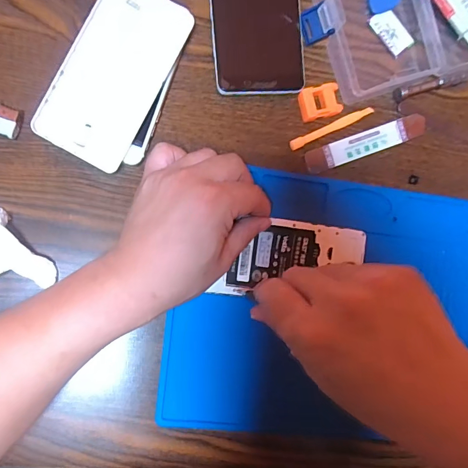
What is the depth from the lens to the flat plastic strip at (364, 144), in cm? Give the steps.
Edge pixels: (305, 165), (425, 122)
Real size across the view ≈ 11.4 cm
Size in pixels = √((425 − 305)² + (165 − 122)²) = 127 px
Focal length ≈ 370 px
Distance = focal length × real size ÷ size in pixels = 370 × 11.4 ÷ 127 = 33.2 cm
